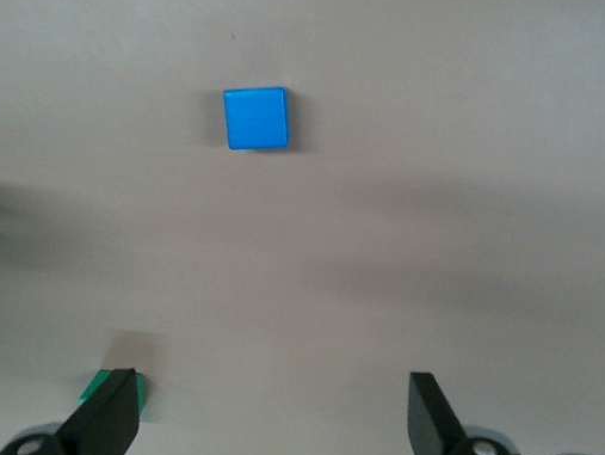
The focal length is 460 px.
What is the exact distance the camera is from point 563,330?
19.59 inches

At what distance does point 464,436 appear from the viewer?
0.117 m

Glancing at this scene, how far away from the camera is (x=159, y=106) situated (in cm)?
42.8

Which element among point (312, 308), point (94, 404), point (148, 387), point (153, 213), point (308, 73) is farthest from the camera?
point (148, 387)

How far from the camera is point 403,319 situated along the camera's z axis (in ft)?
1.625

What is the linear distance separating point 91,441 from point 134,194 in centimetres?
36.4

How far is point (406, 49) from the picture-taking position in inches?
16.11

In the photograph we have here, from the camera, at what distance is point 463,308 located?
0.491 m

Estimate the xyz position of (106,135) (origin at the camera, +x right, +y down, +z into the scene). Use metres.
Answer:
(-0.186, -0.087, 0.437)

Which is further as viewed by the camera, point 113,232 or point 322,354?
point 322,354

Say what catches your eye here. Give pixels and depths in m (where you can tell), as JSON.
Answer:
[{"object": "blue cube", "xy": [257, 118], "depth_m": 0.381}, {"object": "green cube", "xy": [96, 382]}]

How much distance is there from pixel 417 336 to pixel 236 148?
0.281 metres

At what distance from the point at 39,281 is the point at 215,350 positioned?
0.198 meters

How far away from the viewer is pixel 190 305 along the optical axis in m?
0.493

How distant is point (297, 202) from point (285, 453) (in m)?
0.310

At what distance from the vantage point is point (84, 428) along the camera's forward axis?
0.384 ft

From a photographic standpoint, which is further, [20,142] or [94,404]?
[20,142]

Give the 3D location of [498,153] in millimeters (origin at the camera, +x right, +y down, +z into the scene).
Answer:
(188, -71, 438)
